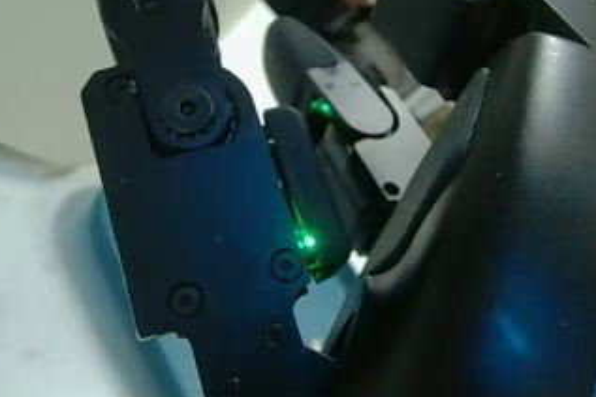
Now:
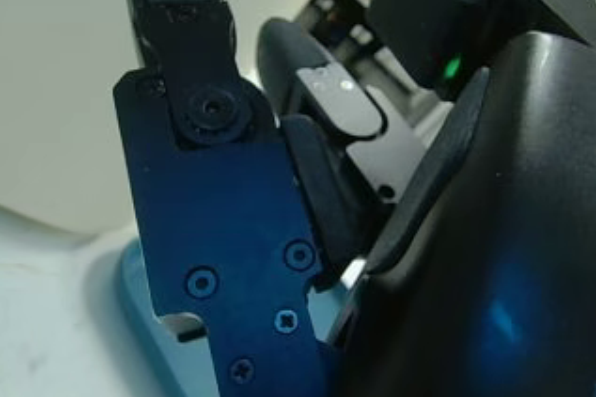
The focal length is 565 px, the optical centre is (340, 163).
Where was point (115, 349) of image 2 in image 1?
[87, 296]
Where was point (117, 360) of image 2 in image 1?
[88, 308]
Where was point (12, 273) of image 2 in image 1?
out of view
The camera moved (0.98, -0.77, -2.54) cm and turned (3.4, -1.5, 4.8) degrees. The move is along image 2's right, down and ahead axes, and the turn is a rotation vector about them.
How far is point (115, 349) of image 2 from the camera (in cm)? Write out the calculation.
Match in image 1: (87, 296)
Lens distortion: small
With the camera's turn undone = (87, 296) rotated by (-3.4, 1.5, -4.8) degrees = (114, 351)
Parallax in y = 351 - 349 = 2 px, too small to triangulate
Depth by eye: about 23.4 cm
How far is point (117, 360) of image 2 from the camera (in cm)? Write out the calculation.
Match in image 1: (88, 308)
Lens distortion: small
With the camera's turn undone = (88, 308) rotated by (-3.4, 1.5, -4.8) degrees = (116, 363)
Parallax in y = 363 - 360 = 3 px, too small to triangulate
Depth by eye: about 23.1 cm
